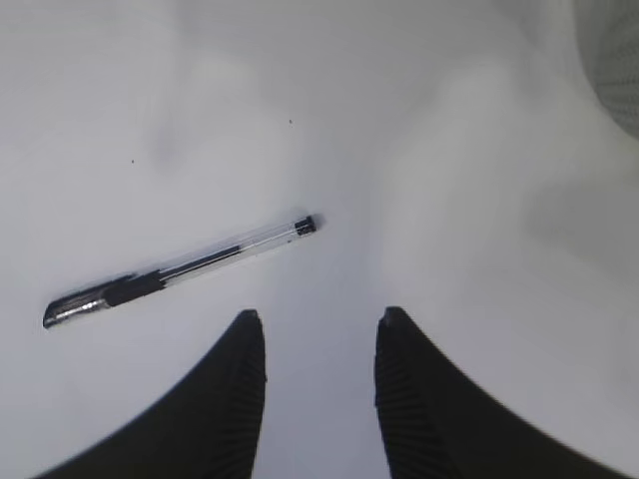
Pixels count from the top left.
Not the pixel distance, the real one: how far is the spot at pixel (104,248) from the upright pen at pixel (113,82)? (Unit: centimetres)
Not visible.
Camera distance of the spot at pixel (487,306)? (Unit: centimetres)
24.3 cm.
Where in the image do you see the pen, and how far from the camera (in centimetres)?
(205,260), 24.6 cm
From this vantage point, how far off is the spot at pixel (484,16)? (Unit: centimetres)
21.9 cm.
